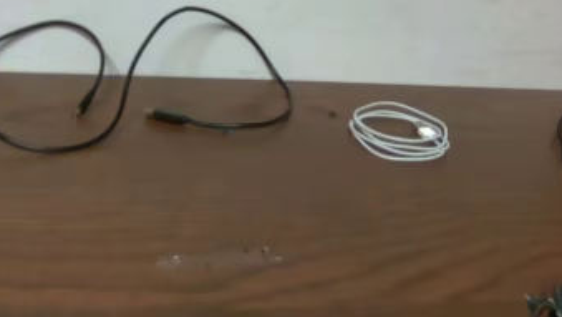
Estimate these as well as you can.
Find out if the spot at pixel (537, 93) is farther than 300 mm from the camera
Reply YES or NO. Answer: YES
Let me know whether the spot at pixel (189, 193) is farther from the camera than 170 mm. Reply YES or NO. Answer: YES
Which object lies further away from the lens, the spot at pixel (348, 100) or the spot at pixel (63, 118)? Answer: spot at pixel (348, 100)
